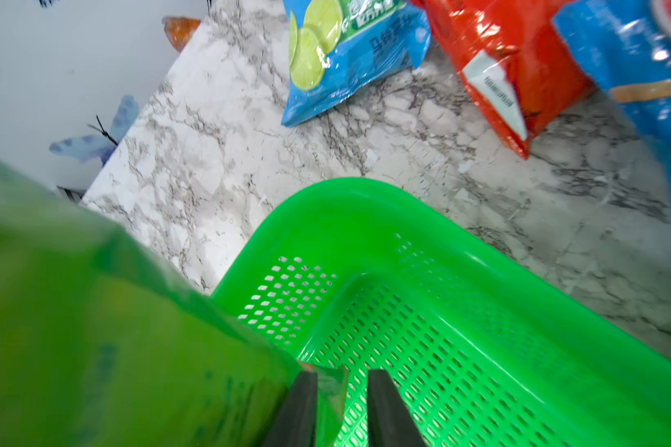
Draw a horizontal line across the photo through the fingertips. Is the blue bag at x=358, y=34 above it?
Yes.
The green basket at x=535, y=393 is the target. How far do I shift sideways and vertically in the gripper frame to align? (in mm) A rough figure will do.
Right: 126 mm, down: 75 mm.
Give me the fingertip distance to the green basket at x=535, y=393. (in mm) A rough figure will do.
156 mm.
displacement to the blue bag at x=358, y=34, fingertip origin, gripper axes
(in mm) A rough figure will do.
Right: 16 mm, up: 123 mm, forward: 194 mm.
